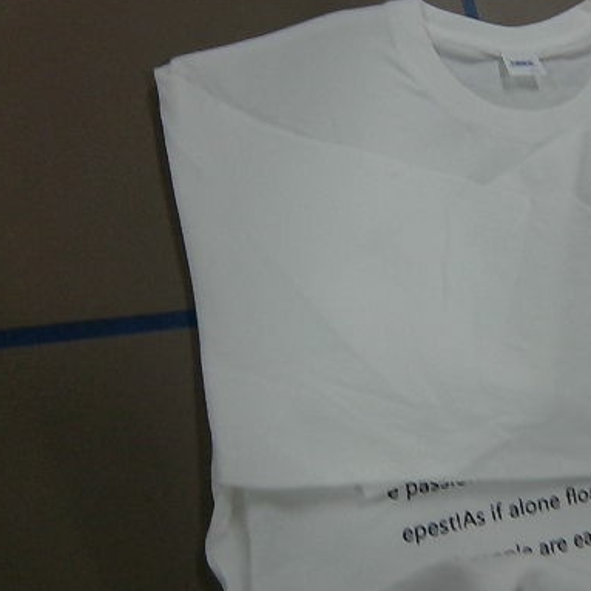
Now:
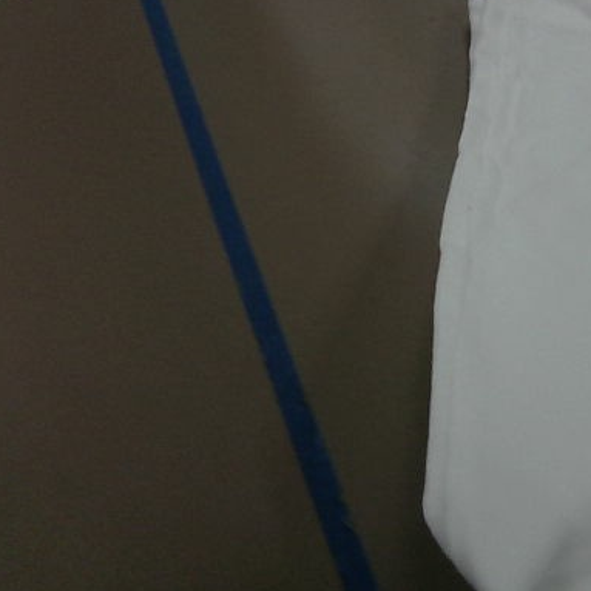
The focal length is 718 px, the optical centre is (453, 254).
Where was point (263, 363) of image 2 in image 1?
out of view
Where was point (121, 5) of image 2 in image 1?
out of view
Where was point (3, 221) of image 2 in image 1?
out of view
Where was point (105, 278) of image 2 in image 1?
out of view
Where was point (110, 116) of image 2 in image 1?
out of view
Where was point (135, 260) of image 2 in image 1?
out of view
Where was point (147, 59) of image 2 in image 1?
out of view
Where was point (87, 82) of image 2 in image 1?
out of view
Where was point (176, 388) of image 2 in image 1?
out of view
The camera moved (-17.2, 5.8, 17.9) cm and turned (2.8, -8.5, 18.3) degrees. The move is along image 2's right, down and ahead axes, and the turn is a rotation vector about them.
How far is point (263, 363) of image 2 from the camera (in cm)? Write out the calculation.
In image 1: out of view, so can't triangulate
Depth ≈ 26.2 cm
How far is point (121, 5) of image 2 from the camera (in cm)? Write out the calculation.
In image 1: out of view, so can't triangulate
Depth ≈ 36.4 cm
